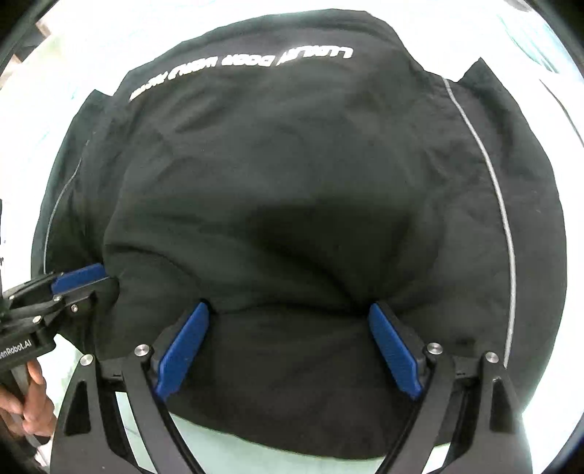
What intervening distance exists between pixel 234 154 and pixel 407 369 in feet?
0.435

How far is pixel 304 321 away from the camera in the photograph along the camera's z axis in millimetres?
117

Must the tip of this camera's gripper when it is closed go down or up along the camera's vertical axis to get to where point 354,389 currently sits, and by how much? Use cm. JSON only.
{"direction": "down", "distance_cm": 3.7}

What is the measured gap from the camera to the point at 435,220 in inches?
4.33

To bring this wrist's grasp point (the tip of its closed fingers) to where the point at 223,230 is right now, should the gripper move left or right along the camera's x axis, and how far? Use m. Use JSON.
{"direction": "left", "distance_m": 0.038}

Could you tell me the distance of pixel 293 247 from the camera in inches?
4.61

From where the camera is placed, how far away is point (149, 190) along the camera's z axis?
119mm

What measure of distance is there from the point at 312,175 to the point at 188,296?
3.77 inches

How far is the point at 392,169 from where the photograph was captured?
4.35 inches

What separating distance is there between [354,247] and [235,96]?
12.1 cm

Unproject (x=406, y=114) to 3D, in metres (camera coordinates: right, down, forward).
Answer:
(0.076, -0.088, 0.118)

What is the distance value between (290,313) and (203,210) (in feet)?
0.242

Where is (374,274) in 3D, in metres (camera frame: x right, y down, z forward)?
(0.044, 0.015, 0.115)

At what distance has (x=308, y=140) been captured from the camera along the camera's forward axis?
11.4cm

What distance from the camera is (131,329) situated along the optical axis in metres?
0.111

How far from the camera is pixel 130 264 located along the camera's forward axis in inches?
4.94

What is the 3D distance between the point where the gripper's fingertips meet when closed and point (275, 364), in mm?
36

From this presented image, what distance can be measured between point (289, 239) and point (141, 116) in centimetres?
16.4

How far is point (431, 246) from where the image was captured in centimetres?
10.9

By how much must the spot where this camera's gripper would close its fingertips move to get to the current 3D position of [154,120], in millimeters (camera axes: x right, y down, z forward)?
(-106, -133, 1)

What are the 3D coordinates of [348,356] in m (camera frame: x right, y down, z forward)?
(0.029, 0.057, 0.106)

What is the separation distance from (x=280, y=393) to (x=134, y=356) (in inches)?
2.84
